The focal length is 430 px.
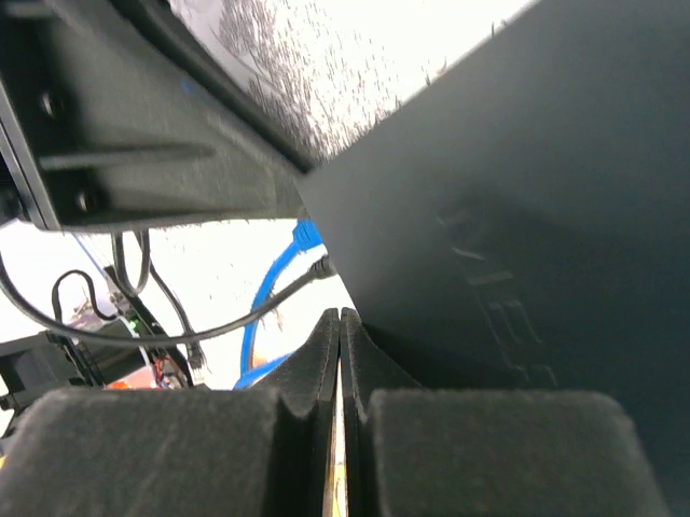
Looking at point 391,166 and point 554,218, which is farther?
point 391,166

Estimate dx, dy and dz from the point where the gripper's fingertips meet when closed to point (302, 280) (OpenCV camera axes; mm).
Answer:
(-15, -12, 15)

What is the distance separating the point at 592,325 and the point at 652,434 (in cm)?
2.2

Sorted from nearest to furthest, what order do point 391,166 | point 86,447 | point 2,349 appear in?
point 86,447 < point 391,166 < point 2,349

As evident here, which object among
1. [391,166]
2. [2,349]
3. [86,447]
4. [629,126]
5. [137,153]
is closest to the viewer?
[86,447]

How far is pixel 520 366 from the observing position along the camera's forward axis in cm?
8.8

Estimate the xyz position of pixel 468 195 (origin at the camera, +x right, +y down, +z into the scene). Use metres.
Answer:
(0.024, -0.013, 0.083)

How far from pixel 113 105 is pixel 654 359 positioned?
0.142 meters

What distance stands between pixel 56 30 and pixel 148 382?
41.6 centimetres

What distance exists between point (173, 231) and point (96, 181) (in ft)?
0.512

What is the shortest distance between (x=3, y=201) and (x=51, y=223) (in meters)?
0.013

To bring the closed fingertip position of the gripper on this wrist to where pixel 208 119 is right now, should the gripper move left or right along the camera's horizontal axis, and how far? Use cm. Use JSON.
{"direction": "left", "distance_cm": 3.7}

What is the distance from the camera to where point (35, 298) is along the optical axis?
0.670 meters

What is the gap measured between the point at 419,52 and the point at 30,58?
10.3 cm

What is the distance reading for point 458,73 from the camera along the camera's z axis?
0.244 ft

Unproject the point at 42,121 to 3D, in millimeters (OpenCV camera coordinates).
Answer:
(-85, -40, 118)

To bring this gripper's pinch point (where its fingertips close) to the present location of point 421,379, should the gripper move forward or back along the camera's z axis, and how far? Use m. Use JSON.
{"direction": "back", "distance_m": 0.035}

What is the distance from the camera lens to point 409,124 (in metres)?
0.086

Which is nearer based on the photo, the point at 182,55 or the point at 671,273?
the point at 671,273

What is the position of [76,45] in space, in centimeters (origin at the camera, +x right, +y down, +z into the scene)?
(-7.2, -5.9, 11.3)

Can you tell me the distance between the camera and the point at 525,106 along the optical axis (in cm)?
6.9

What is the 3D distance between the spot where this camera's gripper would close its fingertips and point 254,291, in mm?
95

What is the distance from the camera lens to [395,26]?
108 mm

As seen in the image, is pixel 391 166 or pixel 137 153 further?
pixel 137 153

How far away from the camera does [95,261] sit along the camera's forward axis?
550 mm

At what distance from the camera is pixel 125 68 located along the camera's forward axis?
114 millimetres

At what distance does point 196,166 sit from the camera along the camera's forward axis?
0.127 m
